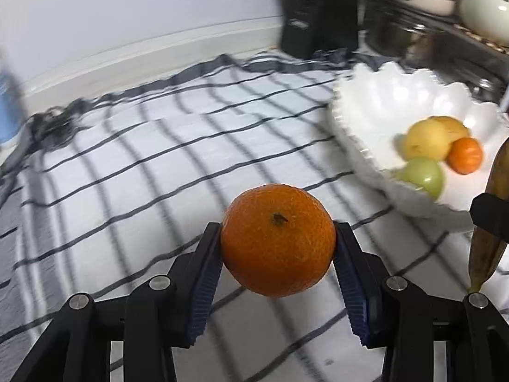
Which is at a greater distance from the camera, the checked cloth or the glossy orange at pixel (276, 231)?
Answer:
the checked cloth
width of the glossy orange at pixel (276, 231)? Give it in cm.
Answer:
roughly 4.4 cm
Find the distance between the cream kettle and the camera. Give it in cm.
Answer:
roughly 39.9 cm
